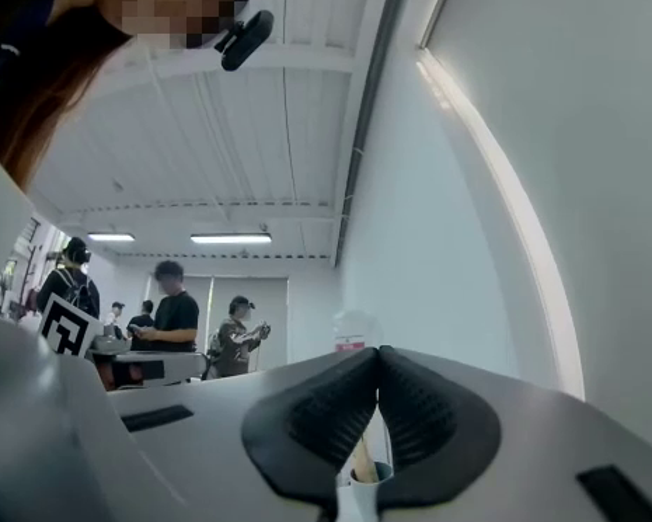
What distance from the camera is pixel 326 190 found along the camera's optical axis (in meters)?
2.87

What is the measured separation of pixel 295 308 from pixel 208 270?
248.5cm

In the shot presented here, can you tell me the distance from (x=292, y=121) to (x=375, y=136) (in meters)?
0.93

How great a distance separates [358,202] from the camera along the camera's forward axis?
7.311 ft

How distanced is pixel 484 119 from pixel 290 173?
2.39 meters

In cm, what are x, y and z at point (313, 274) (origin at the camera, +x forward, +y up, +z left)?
(518.9, -32.1, 30.6)

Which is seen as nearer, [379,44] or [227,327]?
[379,44]

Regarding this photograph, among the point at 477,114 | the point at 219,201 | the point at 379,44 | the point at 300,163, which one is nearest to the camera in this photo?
the point at 477,114

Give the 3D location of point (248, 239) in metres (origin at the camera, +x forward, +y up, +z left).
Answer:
(3.357, 0.326, 1.217)

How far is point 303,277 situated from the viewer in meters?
5.19

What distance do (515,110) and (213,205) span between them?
3711 millimetres

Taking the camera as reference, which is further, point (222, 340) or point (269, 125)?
point (222, 340)

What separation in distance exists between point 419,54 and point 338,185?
170.3 cm

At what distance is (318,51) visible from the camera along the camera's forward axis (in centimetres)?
117.9

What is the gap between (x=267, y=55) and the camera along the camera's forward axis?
1157mm

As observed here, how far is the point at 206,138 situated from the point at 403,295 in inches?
100.13

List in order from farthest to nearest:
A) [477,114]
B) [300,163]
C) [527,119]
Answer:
[300,163]
[477,114]
[527,119]

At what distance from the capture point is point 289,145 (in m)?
2.17

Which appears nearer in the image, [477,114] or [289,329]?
[477,114]

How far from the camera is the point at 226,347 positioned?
2.59 m

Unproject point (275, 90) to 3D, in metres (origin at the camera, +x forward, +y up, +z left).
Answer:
(1.589, 1.486, 0.523)

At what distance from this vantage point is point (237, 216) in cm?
322.0

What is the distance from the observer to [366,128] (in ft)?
5.73
